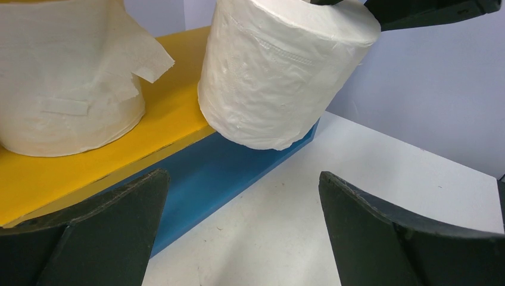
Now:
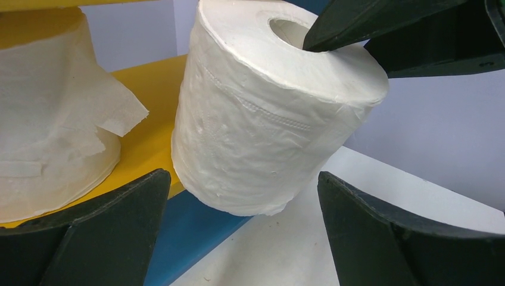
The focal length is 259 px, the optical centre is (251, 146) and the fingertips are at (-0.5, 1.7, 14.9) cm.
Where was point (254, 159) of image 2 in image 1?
[268, 92]
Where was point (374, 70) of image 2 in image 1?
[365, 22]
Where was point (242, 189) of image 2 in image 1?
[258, 122]
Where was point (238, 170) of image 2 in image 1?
[255, 102]
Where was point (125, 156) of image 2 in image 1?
[149, 110]
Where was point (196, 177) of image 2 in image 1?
[220, 113]
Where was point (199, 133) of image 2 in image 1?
[224, 73]
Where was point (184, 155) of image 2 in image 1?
[211, 95]
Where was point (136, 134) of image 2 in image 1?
[157, 93]
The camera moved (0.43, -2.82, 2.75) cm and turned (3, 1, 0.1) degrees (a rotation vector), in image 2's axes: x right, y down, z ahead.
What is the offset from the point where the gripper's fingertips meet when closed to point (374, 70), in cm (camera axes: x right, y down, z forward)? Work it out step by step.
Match in image 1: (365, 22)
Lens distortion: small
Corrected for the turn = (365, 22) rotated by (-3, -1, -0.1) degrees = (357, 39)
Shift in y = 39 - 70 = -31 px
Pixels from centre = 39 - 146 = -107 px
Depth = (focal length × move down - pixels from centre × move ahead) / shift = (259 × (-2.82) - (-107) × 2.75) / (-31) = (-730.38 - (-294.25)) / (-31) = -436.13 / (-31) = 14.1 cm
Right of the camera = (x - centre x) × depth / focal length = (374 - 251) × 14.1 / 259 = 6.7 cm
Down from the camera = (y - centre y) × depth / focal length = (70 - 146) × 14.1 / 259 = -4.1 cm
Offset = (right, down, depth) - fingertips = (6.7, -4.1, 14.1) - (-0.5, 1.7, 14.9) = (7.2, -5.8, -0.8) cm
Is that point where the fingertips would close? no
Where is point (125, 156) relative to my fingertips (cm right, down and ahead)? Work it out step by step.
Match in image 1: (149, 110)
Lens distortion: small
Corrected for the turn = (149, 110) rotated by (-3, -1, -0.1) degrees = (144, 124)
Shift in y = 124 - 156 = -32 px
Pixels from centre = 124 - 146 = -22 px
Depth = (focal length × move down - pixels from centre × move ahead) / shift = (259 × (-2.82) - (-22) × 2.75) / (-32) = (-730.38 - (-60.5)) / (-32) = -669.88 / (-32) = 20.9 cm
Right of the camera = (x - centre x) × depth / focal length = (125 - 251) × 20.9 / 259 = -10.2 cm
Down from the camera = (y - centre y) × depth / focal length = (156 - 146) × 20.9 / 259 = 0.8 cm
Offset = (right, down, depth) - fingertips = (-10.2, 0.8, 20.9) - (-0.5, 1.7, 14.9) = (-9.7, -0.9, 6.0) cm
Is that point where the fingertips would close? no
